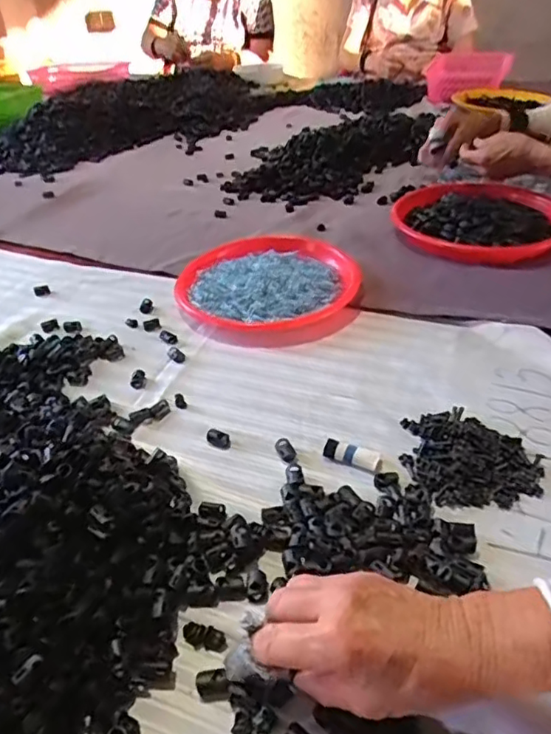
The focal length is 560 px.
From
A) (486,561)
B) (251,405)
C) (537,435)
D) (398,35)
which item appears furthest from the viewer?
(398,35)

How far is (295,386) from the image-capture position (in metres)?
0.569

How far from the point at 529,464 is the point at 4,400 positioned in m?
0.470

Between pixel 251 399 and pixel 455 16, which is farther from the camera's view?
pixel 455 16

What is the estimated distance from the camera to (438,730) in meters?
0.318

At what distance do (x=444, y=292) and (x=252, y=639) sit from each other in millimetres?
462

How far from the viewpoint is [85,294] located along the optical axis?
2.435ft

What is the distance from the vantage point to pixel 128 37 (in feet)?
7.439

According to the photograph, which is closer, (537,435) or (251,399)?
(537,435)

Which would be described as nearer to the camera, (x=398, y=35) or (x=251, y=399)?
(x=251, y=399)

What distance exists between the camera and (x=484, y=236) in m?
0.726

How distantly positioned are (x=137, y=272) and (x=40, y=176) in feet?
1.402

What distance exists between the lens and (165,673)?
0.350 meters

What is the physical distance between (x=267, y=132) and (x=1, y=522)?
102.9 cm

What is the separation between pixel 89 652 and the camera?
341mm

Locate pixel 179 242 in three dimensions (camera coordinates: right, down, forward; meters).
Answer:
(-0.151, -0.195, 0.881)

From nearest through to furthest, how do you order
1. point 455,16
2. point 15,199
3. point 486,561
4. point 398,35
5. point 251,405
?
point 486,561 → point 251,405 → point 15,199 → point 455,16 → point 398,35

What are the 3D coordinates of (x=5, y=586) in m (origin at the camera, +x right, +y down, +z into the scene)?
(-0.167, 0.136, 0.347)

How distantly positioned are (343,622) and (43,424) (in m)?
0.321

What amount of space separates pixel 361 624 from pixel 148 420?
305 millimetres

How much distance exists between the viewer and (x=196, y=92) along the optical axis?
4.431 feet

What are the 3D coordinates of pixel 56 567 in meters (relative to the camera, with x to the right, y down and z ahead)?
(-0.142, 0.130, 0.363)

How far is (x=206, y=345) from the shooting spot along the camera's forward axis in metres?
0.634
